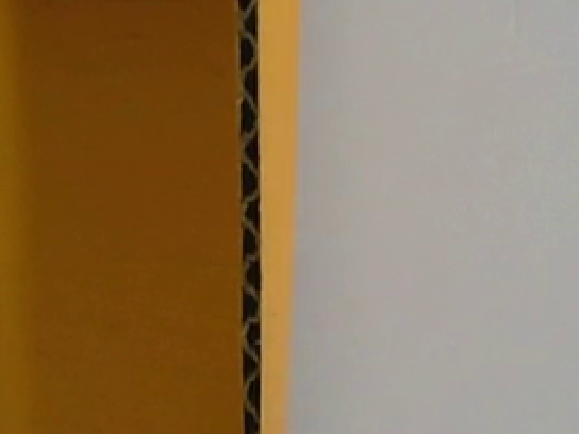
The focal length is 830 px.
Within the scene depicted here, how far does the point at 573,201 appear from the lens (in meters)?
0.40

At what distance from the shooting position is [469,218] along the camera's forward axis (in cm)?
41.7

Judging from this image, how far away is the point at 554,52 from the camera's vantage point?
0.40 meters

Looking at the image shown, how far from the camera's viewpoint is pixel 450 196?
1.375ft

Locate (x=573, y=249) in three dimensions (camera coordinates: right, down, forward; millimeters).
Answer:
(135, 16, 403)

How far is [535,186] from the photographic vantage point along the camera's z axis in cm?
40.6

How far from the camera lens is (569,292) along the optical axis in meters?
0.41

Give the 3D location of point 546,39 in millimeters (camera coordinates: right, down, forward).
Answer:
(121, -84, 399)

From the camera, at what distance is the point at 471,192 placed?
41.6 centimetres

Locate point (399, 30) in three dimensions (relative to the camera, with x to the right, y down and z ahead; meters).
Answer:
(0.054, -0.093, 0.420)

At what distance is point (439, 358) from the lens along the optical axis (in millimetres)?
431

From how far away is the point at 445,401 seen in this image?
43.2 cm
